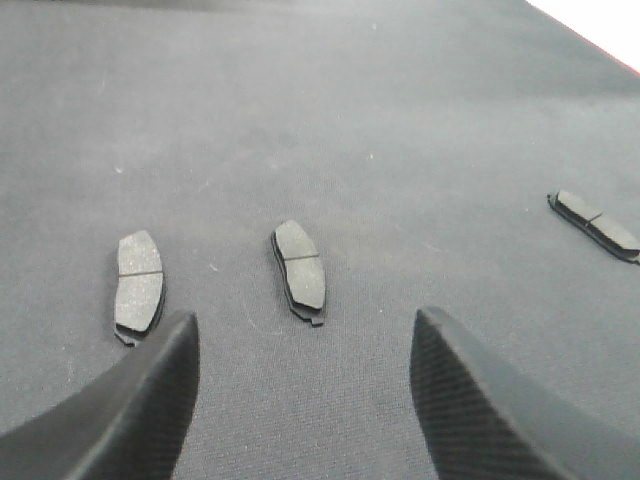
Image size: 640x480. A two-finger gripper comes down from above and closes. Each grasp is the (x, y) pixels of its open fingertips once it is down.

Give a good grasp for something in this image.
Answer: [[268, 271], [330, 265]]

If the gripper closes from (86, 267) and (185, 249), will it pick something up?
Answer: Yes

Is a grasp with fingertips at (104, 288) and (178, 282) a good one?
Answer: Yes

